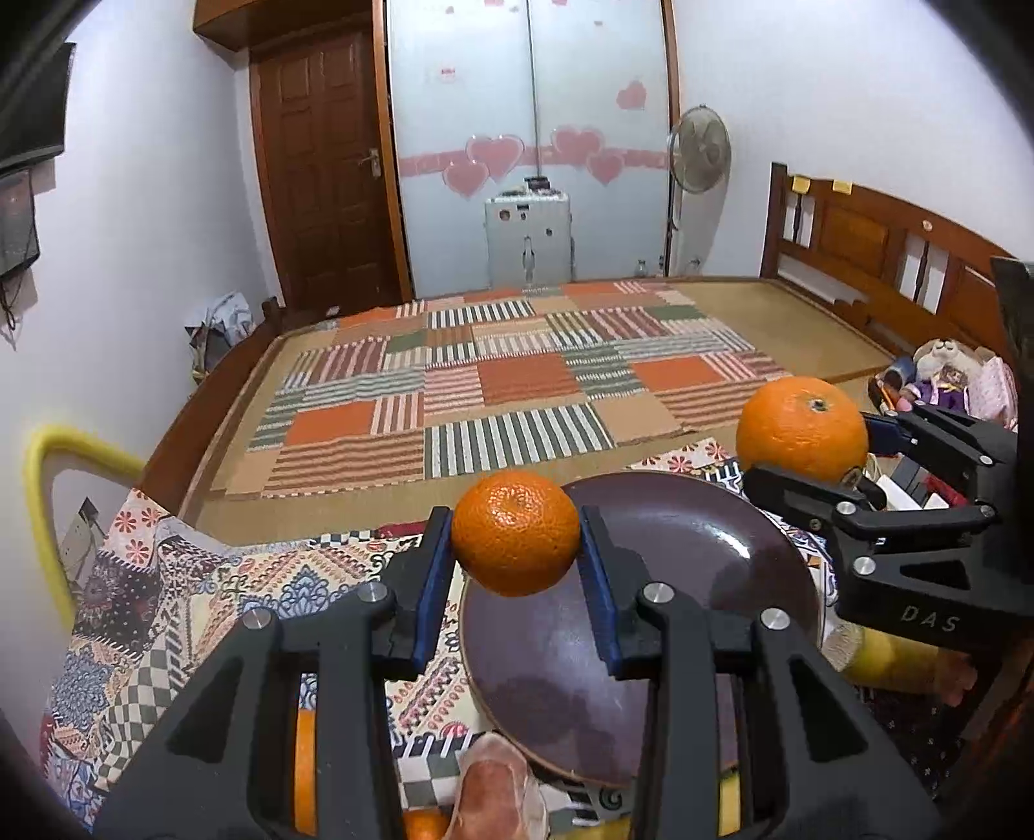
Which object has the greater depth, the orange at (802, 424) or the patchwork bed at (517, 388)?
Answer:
The patchwork bed is the more distant one.
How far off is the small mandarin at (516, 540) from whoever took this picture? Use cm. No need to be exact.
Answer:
Estimated at 10 cm.
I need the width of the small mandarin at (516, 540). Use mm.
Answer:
It's about 35 mm across.
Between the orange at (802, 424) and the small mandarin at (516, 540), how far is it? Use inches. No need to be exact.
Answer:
Somewhere around 5 in.
